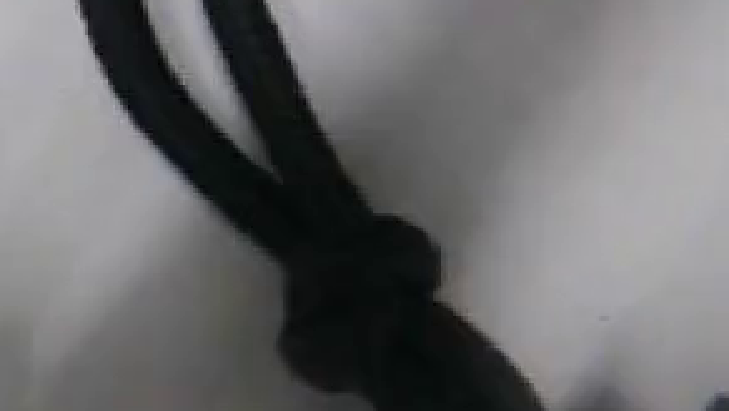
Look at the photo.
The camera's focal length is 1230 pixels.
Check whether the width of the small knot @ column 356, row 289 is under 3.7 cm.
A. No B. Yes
B
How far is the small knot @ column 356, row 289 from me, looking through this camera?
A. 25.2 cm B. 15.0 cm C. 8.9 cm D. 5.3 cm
B
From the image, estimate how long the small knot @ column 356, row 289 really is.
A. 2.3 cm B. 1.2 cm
A
